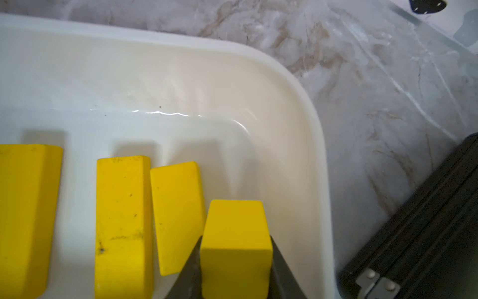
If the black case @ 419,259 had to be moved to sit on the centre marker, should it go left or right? left
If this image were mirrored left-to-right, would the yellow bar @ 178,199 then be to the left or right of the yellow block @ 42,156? left
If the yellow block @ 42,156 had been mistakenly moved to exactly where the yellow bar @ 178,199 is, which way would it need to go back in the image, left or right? left
